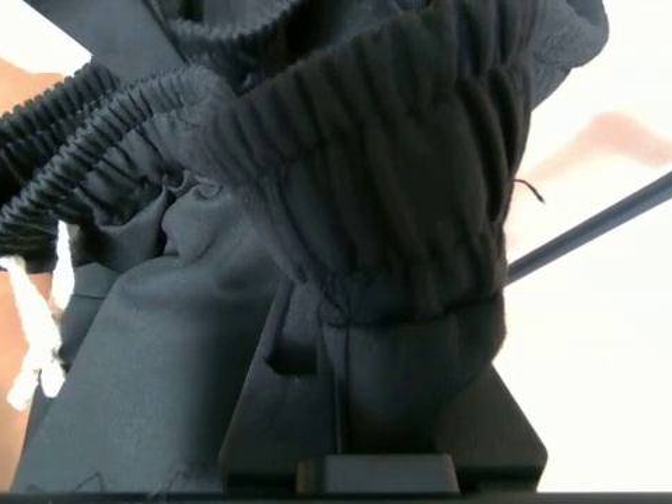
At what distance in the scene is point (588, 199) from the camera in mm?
652

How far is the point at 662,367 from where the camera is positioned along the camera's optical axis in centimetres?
67.8

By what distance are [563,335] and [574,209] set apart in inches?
8.82

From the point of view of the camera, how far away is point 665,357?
67.3 centimetres

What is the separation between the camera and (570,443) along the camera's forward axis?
0.808 metres

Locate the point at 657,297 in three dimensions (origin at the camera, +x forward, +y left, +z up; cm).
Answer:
(65.6, -45.6, -6.5)

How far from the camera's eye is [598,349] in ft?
2.388

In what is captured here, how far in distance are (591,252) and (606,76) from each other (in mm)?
253

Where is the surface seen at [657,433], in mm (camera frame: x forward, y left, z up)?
(712, -495, -280)

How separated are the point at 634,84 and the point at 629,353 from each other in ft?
1.282

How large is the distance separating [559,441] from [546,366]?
0.150 metres

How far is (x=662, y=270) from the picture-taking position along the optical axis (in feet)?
2.111

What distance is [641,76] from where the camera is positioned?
1.909 ft

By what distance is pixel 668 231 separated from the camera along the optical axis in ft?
2.053

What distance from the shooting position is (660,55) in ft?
1.855

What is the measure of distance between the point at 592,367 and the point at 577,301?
0.361 ft

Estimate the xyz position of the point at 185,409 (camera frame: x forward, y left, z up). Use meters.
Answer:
(0.135, 0.046, -0.048)
